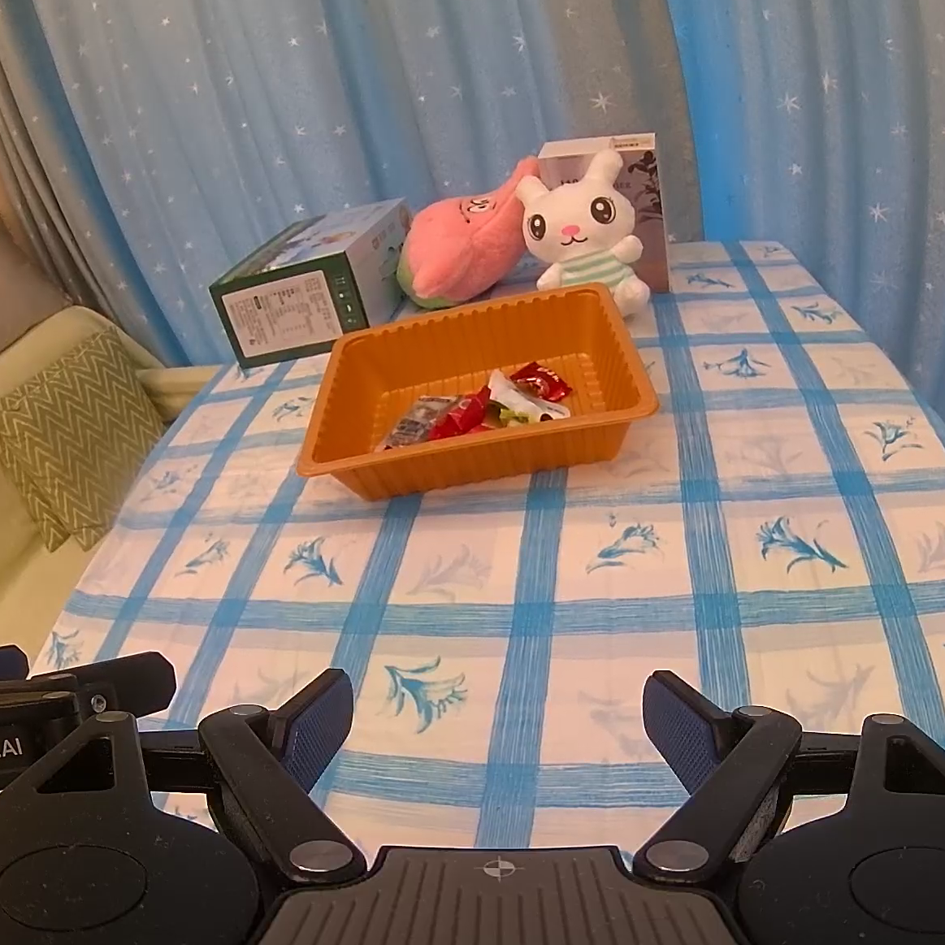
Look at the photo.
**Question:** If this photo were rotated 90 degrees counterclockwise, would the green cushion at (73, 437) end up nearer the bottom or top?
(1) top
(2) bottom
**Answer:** (2) bottom

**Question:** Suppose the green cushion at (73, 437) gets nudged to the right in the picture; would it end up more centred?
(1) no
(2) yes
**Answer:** (2) yes

